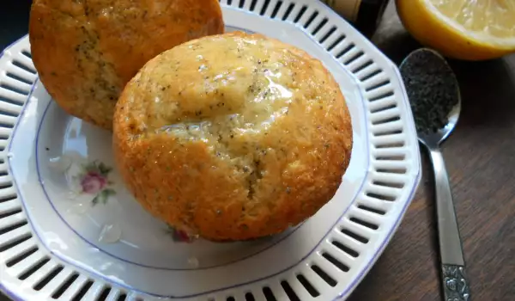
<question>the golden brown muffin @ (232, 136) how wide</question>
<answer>The real width of the golden brown muffin @ (232, 136) is roughly 0.07 meters.</answer>
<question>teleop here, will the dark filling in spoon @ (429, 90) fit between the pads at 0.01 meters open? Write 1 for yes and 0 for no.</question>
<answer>0</answer>
